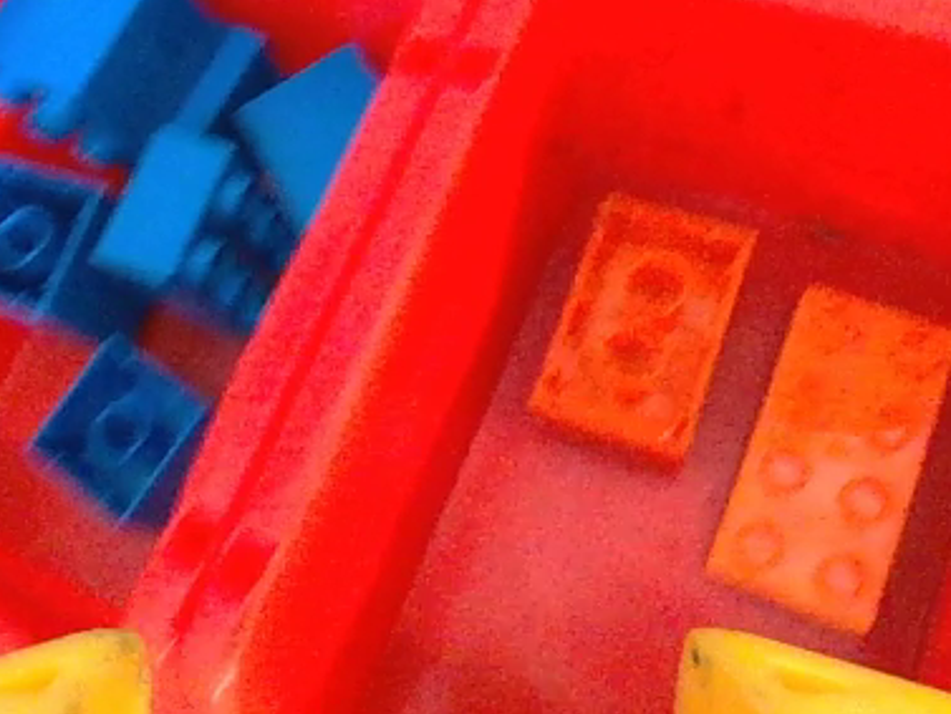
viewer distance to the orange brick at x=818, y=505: 19 cm.
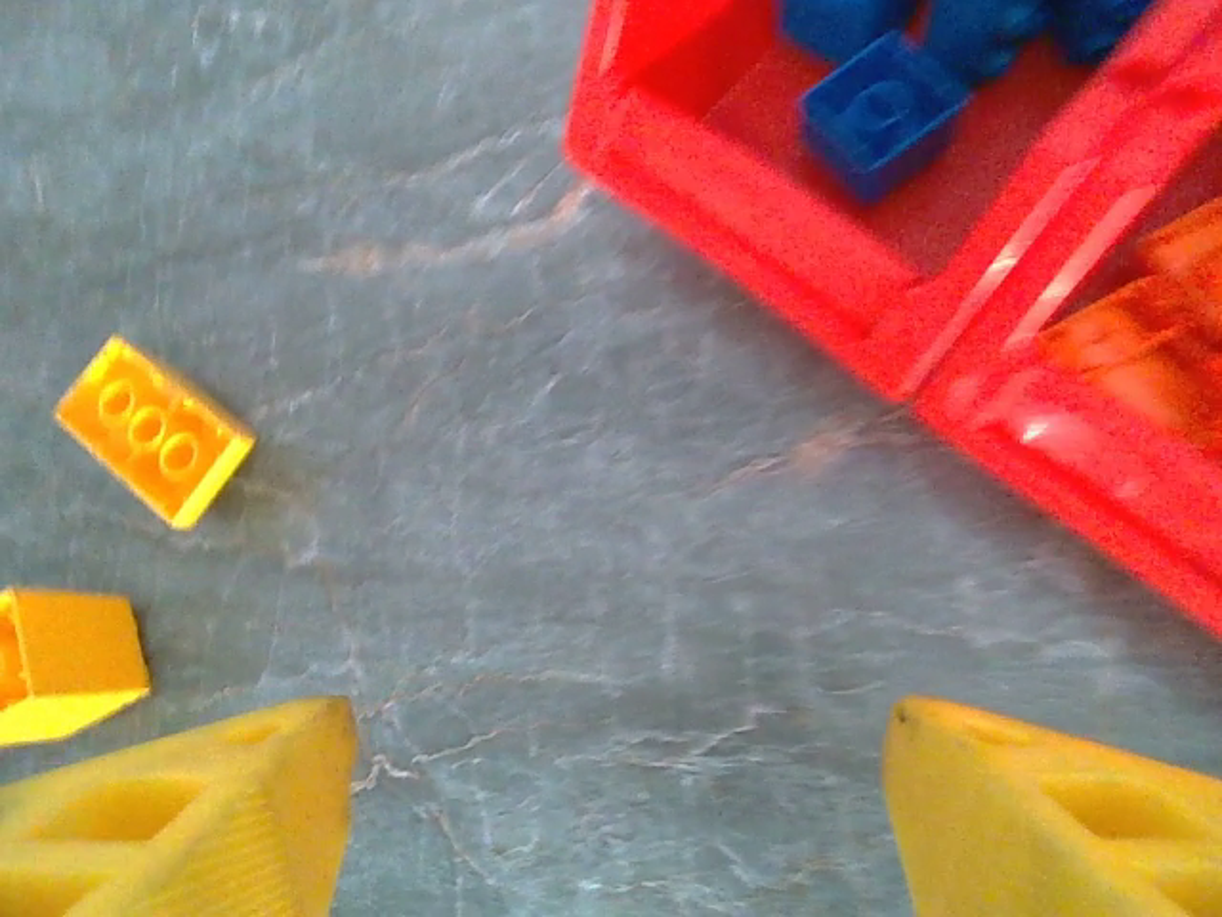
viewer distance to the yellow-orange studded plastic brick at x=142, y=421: 23 cm.
